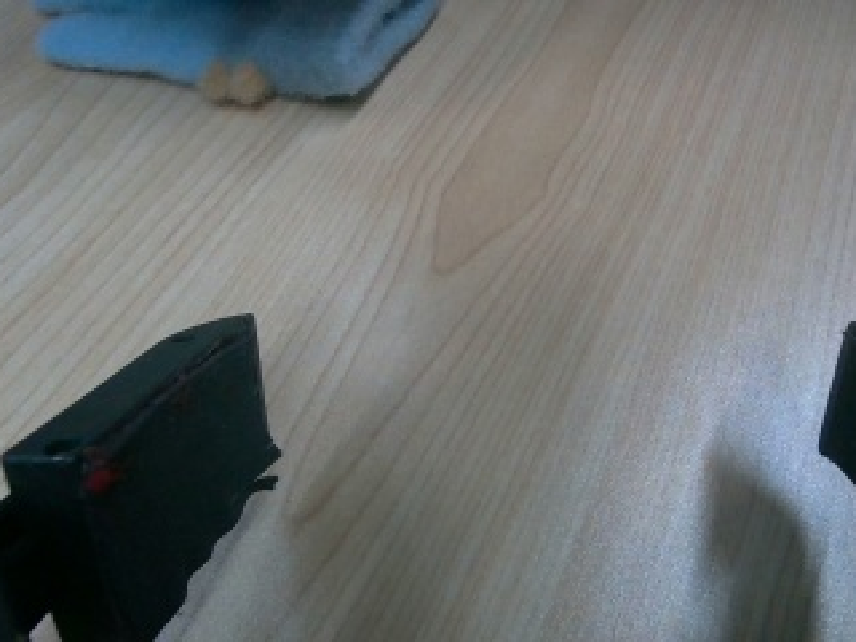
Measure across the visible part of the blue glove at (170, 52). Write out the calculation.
Physical size ≈ 10.6 cm
Edge pixels: (38, 52), (402, 52)
Size in the image = 402 - 38 = 364 px
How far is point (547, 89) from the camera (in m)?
0.161
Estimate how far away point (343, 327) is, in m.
0.124
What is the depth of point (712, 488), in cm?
10.6
